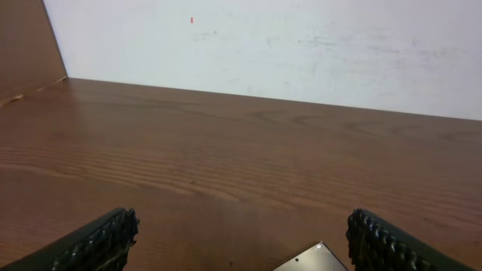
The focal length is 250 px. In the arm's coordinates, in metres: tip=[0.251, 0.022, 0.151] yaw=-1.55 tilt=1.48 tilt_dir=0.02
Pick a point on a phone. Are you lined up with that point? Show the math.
Phone: pixel (317, 259)
Where the gripper would land if lowered vertically: below the image
Gap right in the image ≈ 0.088 m
Gap up in the image ≈ 0.085 m
Image right, in the arm's axes = (cos(yaw), sin(yaw)) = (cos(-1.55), sin(-1.55)) = (0.021, -1.000)
Image up, in the arm's axes = (-sin(yaw), cos(yaw)) = (1.000, 0.021)
Move = gap right × image right + gap up × image up = 0.088 × (0.021, -1.000) + 0.085 × (1.000, 0.021) = (0.087, -0.086) m
Goal = tip + move = (0.251, 0.022) + (0.087, -0.086) = (0.338, -0.064) m
Distance to move = √(0.087² + (-0.086)²) = 0.122 m
Lined up (within 0.02 m)? 0.122 ≥ 0.02, so no
